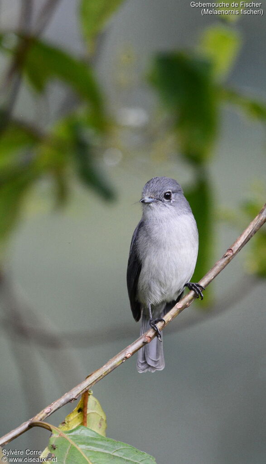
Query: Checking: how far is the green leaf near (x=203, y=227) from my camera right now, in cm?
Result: 65.5cm
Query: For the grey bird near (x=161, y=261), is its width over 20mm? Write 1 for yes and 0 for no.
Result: 1
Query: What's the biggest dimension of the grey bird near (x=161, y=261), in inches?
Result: 6.2in
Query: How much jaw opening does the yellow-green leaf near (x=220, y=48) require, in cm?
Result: 4.0cm
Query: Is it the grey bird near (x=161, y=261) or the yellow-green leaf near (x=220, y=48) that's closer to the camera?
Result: the grey bird
